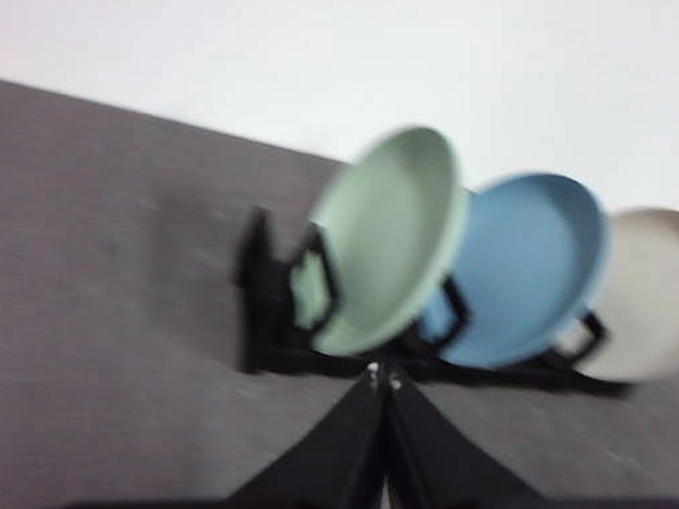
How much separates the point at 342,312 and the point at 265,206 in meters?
0.217

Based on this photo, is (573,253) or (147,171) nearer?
(573,253)

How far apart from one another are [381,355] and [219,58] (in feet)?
1.405

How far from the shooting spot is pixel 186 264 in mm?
546

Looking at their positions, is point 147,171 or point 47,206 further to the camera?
point 147,171

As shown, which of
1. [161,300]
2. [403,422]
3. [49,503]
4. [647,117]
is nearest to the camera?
[403,422]

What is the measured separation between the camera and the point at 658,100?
2.876ft

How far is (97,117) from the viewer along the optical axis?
0.701 metres

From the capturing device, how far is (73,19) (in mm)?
680

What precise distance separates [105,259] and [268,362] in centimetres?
16.6

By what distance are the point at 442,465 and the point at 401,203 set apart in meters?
0.432

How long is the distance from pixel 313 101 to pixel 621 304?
44.7 cm

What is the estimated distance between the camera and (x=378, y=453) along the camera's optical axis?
0.369ft

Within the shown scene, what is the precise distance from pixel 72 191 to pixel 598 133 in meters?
0.723

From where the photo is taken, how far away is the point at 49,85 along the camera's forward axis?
28.18 inches

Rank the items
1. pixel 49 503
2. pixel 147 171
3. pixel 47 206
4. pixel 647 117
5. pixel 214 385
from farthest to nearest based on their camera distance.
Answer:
pixel 647 117 → pixel 147 171 → pixel 47 206 → pixel 214 385 → pixel 49 503

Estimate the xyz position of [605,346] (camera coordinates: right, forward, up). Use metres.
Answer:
(0.261, 0.574, -0.091)

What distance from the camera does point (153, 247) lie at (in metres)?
0.549

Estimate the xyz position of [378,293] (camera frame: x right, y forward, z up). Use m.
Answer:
(0.031, 0.478, -0.031)

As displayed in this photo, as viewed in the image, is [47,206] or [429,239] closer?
[429,239]

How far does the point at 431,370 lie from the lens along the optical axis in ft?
1.696

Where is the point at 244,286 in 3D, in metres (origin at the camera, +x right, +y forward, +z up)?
(-0.083, 0.537, -0.029)

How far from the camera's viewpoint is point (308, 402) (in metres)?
0.463
